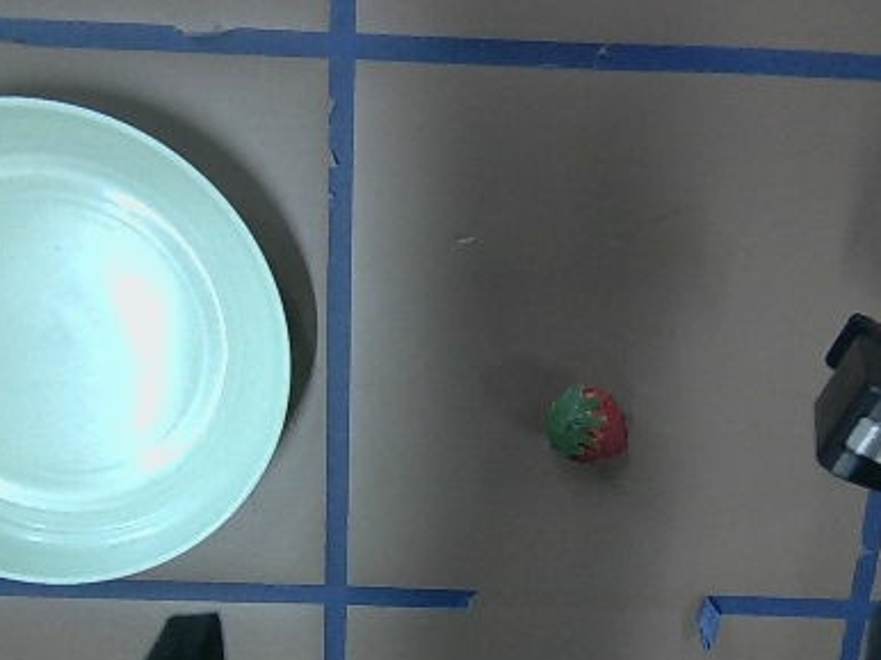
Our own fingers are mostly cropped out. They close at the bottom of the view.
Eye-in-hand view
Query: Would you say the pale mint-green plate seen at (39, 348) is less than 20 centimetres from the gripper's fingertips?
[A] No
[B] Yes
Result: A
